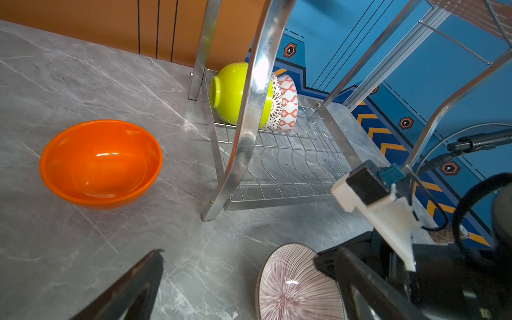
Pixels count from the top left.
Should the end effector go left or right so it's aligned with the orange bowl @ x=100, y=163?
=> Left.
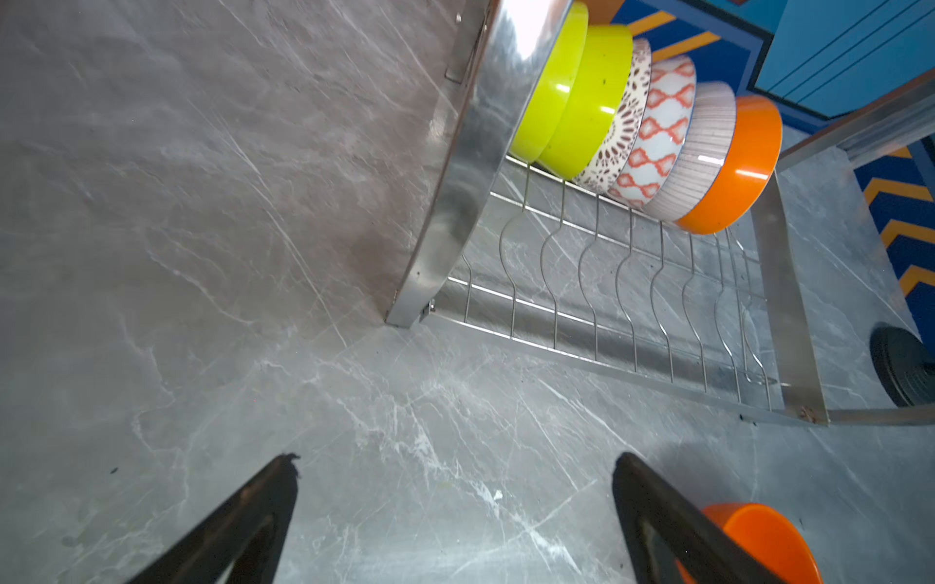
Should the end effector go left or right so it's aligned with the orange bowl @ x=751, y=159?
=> Right.
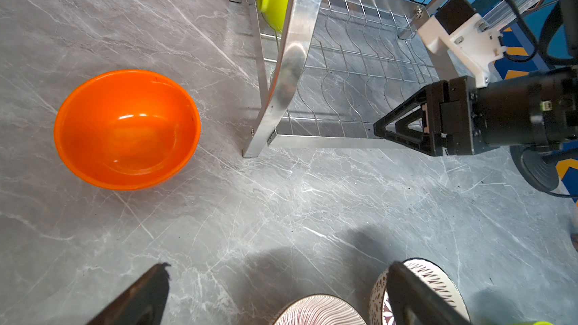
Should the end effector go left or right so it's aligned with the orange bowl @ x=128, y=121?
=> Left.
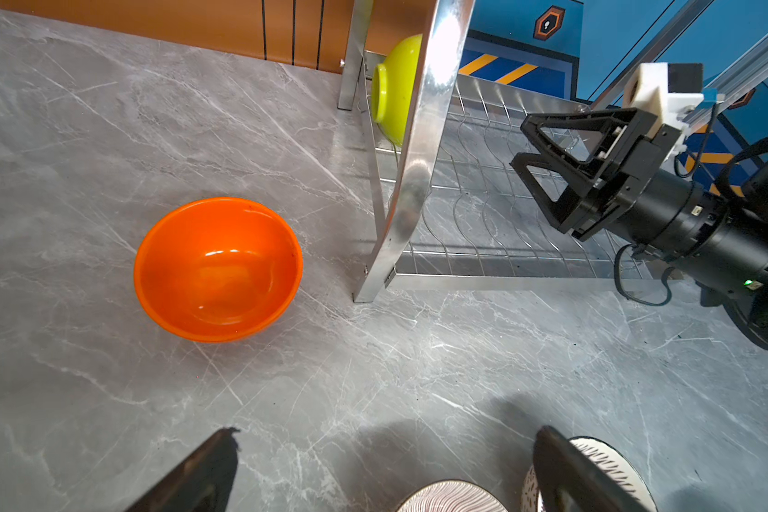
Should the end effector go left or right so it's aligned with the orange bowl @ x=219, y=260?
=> Left.
